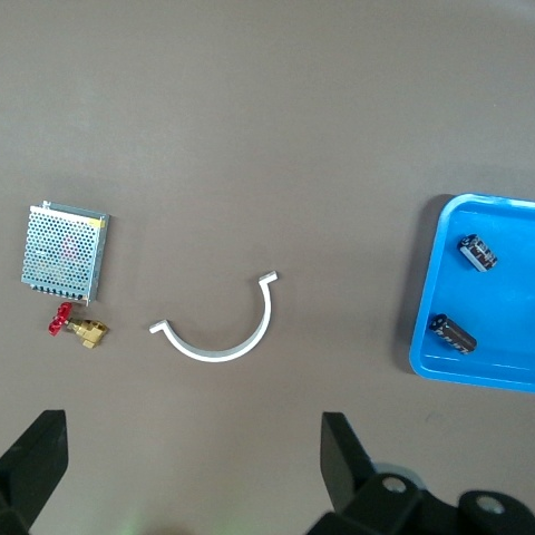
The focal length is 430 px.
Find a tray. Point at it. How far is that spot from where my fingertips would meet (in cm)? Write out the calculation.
Where the fingertips would meet: pixel (193, 435), depth ~ 16.4 cm
Tray: pixel (505, 305), depth ~ 62.4 cm
Ahead = object depth - fingertip depth = 62.4 - 16.4 = 46.0 cm
Right of the fingertips ~ 42.5 cm
Down from the fingertips ~ -1.3 cm
Total distance = sqrt(ahead**2 + right**2 + down**2) = sqrt(46.0**2 + 42.5**2 + (-1.3)**2) = 62.6 cm
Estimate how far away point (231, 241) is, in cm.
62.1
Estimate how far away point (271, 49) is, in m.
0.574
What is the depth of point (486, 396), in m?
0.651
